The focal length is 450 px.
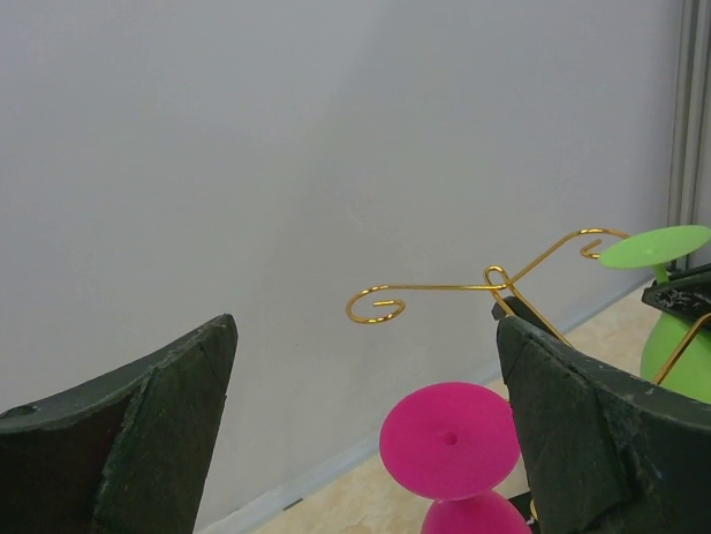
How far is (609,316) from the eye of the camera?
0.69 meters

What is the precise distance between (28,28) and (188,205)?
171 mm

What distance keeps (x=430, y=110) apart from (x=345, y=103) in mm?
103

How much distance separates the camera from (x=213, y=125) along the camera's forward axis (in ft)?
1.34

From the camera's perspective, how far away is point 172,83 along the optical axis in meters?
0.38

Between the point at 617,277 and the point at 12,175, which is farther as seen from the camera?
the point at 617,277

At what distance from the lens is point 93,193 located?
0.39 metres

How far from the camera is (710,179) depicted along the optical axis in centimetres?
68.4

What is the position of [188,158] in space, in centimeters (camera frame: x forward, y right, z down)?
(41.0, -15.1, -9.8)

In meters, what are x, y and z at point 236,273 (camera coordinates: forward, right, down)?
(0.467, -0.122, 0.007)

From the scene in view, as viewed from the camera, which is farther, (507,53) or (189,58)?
(507,53)

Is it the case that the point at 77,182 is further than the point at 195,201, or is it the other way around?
the point at 195,201

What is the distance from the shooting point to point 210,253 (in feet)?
1.47

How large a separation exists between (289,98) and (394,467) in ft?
1.12

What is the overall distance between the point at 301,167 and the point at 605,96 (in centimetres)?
43.8

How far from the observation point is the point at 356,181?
1.602ft

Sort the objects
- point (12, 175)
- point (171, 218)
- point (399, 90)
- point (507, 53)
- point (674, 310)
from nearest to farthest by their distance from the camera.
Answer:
point (674, 310)
point (12, 175)
point (171, 218)
point (399, 90)
point (507, 53)

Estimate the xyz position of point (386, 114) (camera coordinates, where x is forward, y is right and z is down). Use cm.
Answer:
(47.6, 3.3, -16.1)

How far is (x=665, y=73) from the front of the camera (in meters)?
0.63

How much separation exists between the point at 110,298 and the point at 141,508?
1.257ft

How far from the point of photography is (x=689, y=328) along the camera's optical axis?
323mm

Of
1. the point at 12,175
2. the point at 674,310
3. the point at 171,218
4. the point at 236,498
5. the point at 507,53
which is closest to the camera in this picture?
the point at 674,310

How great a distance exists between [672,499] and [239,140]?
1.380 ft
